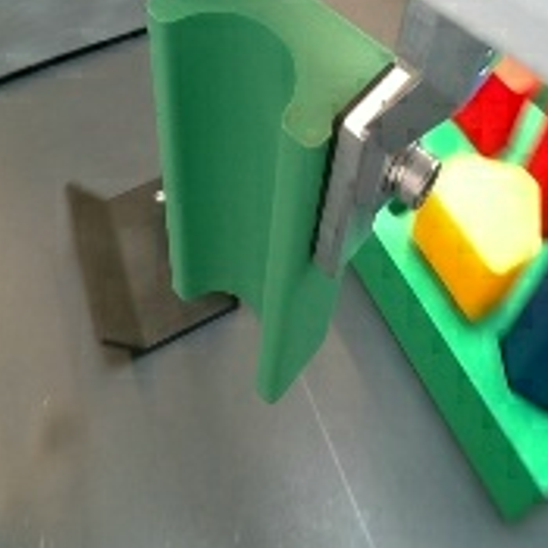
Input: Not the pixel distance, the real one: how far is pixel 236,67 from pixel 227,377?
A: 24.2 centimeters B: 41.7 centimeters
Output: A: 24.2 centimeters
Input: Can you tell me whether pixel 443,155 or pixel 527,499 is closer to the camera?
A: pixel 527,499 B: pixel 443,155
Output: A: pixel 527,499
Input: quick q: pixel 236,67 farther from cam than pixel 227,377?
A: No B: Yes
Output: A: No
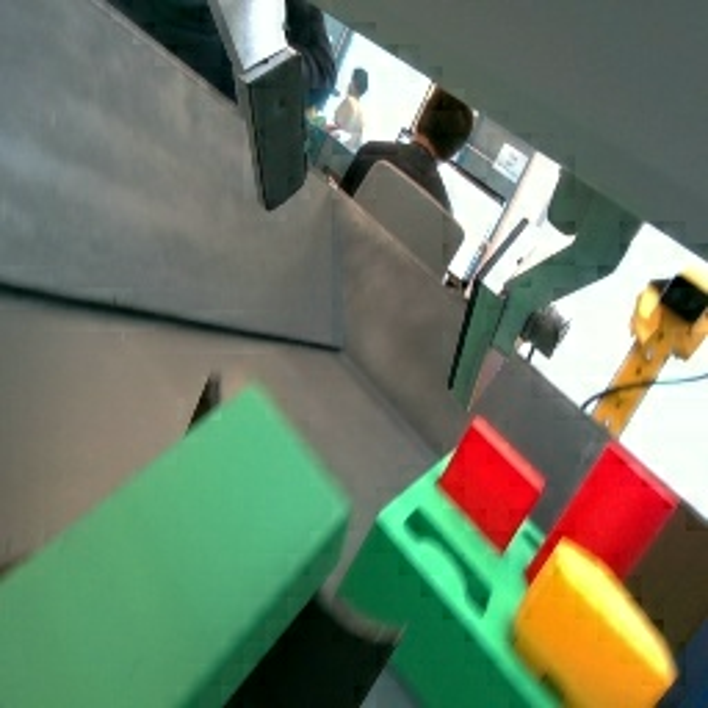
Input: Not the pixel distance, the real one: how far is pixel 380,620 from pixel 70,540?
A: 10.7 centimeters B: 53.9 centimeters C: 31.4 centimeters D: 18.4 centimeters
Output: D: 18.4 centimeters
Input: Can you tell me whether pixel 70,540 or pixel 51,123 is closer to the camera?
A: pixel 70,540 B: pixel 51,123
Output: A: pixel 70,540
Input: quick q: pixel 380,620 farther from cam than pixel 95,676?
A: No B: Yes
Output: B: Yes
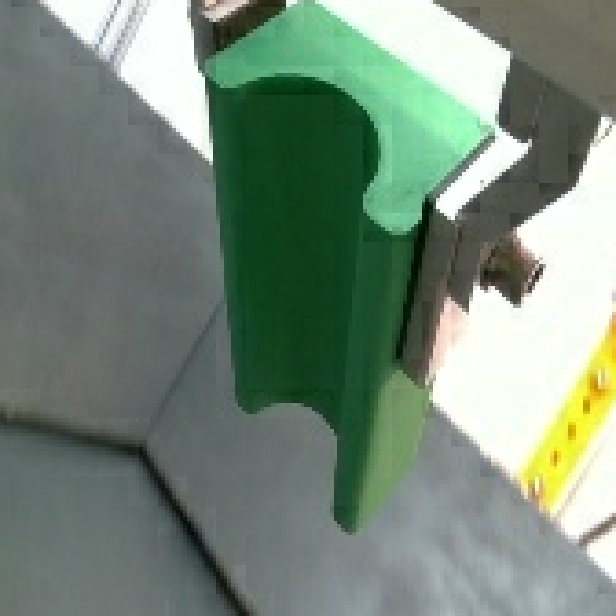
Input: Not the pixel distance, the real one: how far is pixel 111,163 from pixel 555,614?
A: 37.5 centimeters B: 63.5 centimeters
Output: A: 37.5 centimeters
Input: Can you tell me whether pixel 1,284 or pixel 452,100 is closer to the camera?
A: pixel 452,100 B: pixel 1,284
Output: A: pixel 452,100
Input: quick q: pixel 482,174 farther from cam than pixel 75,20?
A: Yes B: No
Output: B: No
